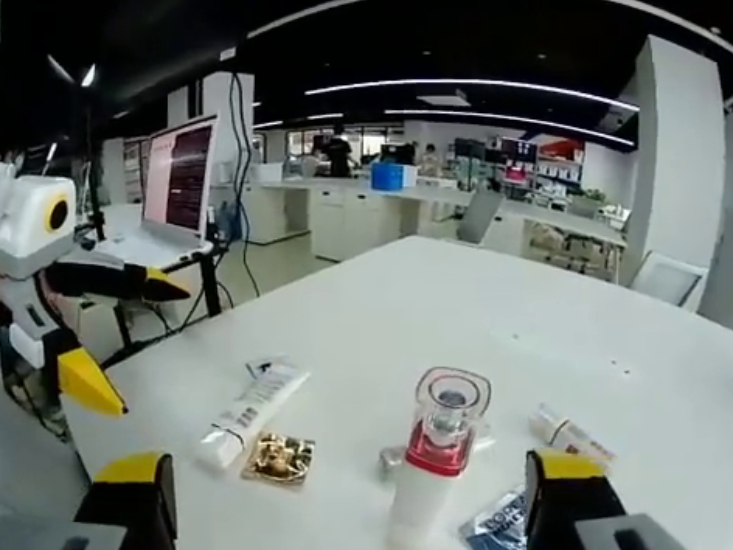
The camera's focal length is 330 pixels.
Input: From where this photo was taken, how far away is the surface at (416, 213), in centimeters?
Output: 314 cm
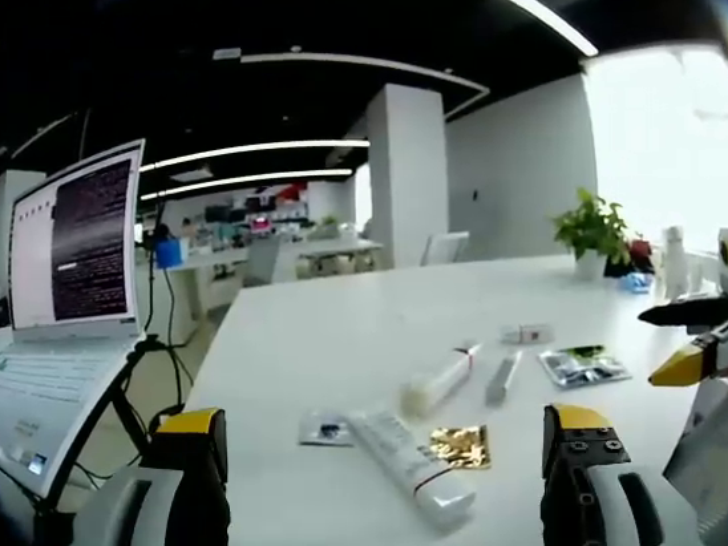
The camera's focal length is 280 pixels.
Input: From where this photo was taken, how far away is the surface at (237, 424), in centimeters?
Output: 29 cm
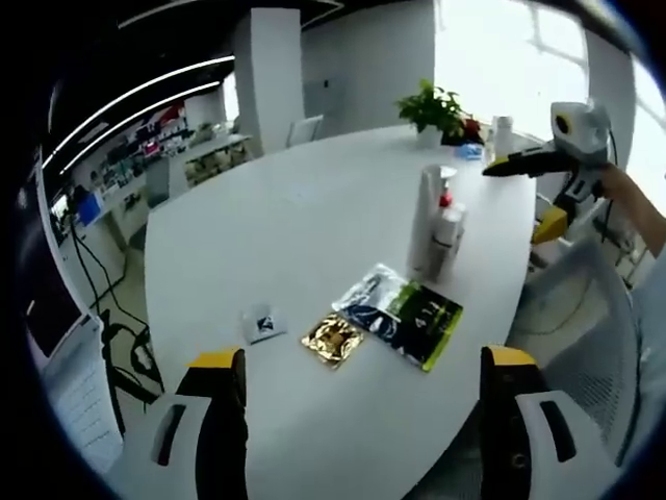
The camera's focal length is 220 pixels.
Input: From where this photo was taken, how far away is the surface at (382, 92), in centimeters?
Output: 212 cm
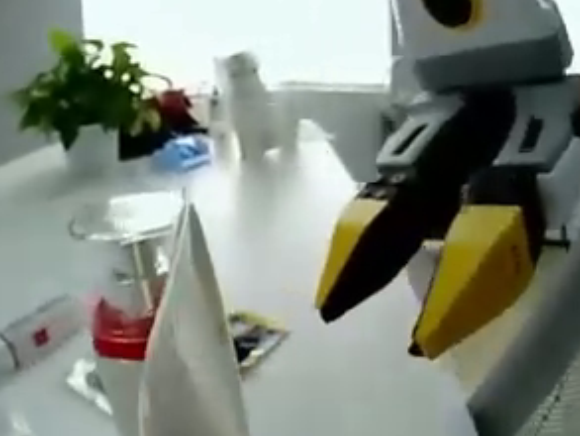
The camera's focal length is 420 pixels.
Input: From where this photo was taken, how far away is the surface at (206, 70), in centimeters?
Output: 225 cm
